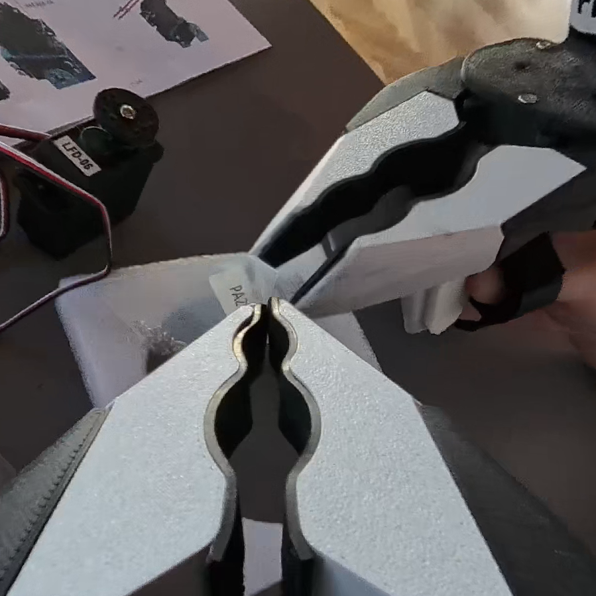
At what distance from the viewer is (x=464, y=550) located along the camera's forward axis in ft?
0.225

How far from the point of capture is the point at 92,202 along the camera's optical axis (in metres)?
0.164

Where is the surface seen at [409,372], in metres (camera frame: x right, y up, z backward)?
(0.052, -0.038, -0.256)

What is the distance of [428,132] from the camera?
0.192 m

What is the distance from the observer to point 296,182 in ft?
0.926

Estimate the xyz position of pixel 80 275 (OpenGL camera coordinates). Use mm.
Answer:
(-80, 6, -192)

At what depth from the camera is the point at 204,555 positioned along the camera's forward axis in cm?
6.6

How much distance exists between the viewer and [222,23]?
0.317 m

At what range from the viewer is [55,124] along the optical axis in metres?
0.218

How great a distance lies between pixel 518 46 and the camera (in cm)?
22.2

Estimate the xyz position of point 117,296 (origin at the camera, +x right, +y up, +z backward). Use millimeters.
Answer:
(-62, -1, -180)

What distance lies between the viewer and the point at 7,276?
0.585ft
